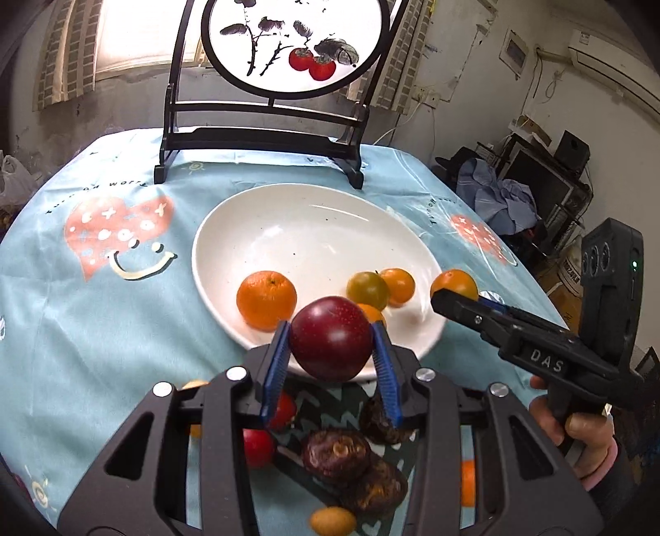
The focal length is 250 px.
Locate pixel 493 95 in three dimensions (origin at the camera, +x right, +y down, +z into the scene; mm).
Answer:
(989, -1005, 1040)

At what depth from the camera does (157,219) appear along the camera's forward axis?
0.25 meters

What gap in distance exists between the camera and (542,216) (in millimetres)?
1021

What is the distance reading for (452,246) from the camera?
0.36m

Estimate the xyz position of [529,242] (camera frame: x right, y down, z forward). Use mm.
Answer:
(805, -77, 789)

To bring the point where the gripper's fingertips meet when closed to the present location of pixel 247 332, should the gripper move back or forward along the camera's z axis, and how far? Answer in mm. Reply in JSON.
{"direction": "forward", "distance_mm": 42}

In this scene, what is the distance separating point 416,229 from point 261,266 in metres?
0.25

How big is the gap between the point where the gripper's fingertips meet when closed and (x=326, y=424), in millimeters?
87

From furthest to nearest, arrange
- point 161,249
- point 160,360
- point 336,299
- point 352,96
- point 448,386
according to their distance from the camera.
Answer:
point 352,96 > point 161,249 > point 160,360 > point 336,299 > point 448,386

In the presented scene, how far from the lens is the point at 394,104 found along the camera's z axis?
0.86 metres

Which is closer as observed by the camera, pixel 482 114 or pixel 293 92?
pixel 293 92

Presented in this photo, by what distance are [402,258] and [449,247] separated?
0.11m

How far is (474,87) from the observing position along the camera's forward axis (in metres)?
0.99

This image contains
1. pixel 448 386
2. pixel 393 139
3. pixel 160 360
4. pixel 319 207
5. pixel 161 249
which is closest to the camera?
pixel 448 386

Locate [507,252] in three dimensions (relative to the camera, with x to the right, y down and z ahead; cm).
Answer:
(37.6, -2.0, 44.3)

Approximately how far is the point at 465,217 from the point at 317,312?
0.47 metres

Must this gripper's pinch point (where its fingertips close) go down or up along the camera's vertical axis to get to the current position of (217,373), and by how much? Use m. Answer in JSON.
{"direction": "down", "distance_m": 0.046}

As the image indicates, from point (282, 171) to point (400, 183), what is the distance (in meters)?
0.24

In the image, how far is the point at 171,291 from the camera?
0.631 feet

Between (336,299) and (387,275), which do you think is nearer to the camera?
(336,299)

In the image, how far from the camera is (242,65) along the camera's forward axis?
0.30 metres

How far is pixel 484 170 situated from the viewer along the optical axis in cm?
101.4

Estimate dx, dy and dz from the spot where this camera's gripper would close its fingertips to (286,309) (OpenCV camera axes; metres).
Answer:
(-0.032, 0.000, 0.050)

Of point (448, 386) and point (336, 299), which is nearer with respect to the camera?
point (448, 386)

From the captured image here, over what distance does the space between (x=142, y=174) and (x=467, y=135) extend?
1.56 m

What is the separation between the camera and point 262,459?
112 mm

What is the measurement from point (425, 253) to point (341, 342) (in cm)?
22.6
